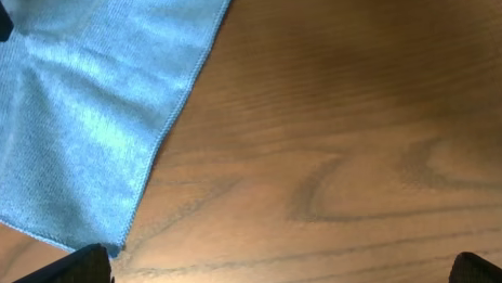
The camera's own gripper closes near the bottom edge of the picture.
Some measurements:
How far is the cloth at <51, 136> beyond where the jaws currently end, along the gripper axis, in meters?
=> 0.173
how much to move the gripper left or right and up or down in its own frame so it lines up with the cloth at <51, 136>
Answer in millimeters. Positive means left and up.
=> [174, -30]
